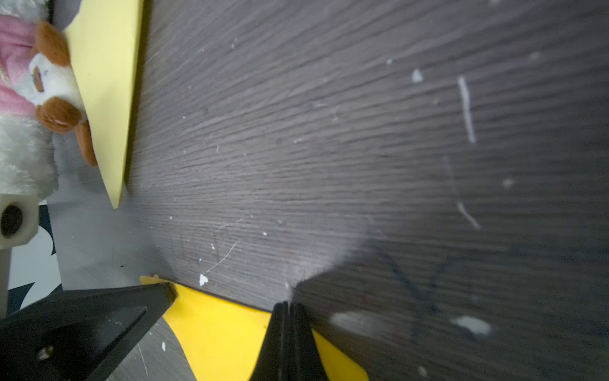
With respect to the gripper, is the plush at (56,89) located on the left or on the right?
left
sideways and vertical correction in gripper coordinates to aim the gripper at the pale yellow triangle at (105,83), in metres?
left by 0.150 metres, up by 0.085 metres
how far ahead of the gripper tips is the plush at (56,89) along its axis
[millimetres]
138 millimetres
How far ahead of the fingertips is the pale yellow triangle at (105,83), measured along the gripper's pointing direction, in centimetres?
12.2 centimetres
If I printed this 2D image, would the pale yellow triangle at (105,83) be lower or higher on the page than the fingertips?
higher
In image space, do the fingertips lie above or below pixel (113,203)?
below
